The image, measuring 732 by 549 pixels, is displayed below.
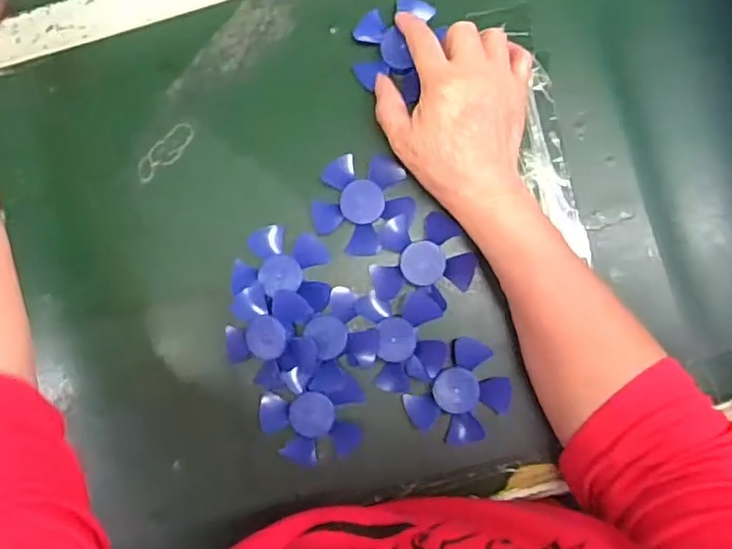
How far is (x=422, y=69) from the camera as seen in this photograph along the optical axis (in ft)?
1.298

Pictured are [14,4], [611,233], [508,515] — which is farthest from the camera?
[14,4]

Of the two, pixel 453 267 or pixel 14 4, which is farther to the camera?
pixel 14 4

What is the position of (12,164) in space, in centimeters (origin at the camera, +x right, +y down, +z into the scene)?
(-26.1, -8.1, 45.1)

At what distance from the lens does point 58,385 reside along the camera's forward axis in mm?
447

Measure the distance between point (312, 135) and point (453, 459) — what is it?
251 millimetres

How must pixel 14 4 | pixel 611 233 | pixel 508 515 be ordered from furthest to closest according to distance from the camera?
pixel 14 4 > pixel 611 233 > pixel 508 515

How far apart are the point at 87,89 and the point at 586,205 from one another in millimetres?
373

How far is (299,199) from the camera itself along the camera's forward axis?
43.9 centimetres

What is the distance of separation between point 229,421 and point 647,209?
1.085 feet

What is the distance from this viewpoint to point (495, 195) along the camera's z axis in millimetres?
384

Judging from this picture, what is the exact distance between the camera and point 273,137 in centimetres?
44.4

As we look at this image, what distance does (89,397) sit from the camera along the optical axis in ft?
1.482

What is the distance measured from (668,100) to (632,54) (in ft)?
0.137

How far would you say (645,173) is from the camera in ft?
1.399

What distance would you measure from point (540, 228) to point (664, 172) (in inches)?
4.48

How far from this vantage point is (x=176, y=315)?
453 mm

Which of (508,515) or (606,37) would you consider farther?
(606,37)

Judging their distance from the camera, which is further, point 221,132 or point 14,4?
point 14,4

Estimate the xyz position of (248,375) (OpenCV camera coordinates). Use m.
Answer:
(-0.084, 0.072, 0.435)

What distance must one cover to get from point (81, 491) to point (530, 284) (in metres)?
0.291

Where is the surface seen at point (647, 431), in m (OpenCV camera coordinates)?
(0.162, 0.090, 0.351)

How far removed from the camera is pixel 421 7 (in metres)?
0.431
